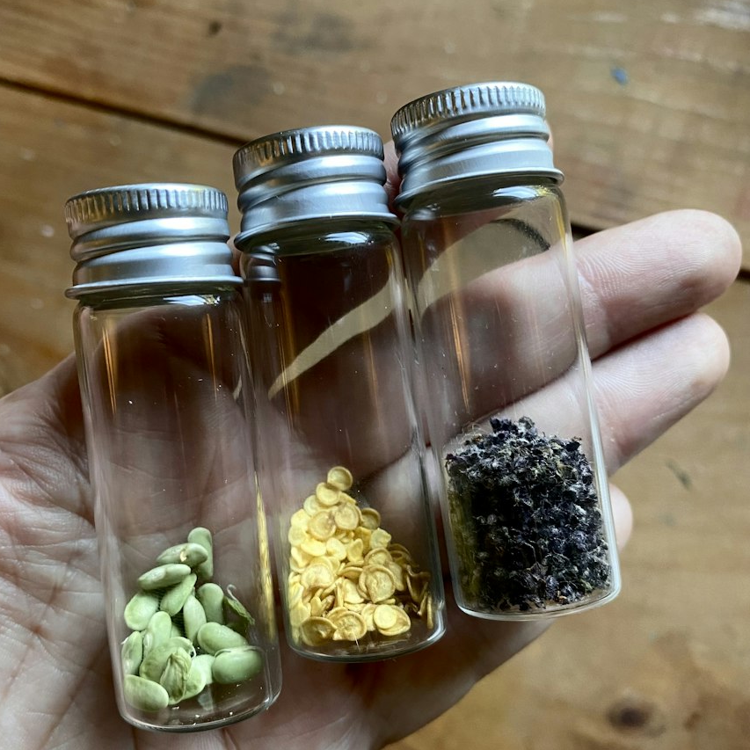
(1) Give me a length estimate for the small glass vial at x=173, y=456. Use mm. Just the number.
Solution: 72
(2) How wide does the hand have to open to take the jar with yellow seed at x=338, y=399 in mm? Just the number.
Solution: 21
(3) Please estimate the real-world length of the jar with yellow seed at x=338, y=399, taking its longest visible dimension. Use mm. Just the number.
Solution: 70
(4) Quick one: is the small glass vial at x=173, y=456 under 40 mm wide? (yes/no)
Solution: Yes.
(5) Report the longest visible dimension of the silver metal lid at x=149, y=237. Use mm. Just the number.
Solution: 19
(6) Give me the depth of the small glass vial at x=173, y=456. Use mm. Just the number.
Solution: 185
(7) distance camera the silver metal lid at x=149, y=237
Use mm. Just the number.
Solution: 172
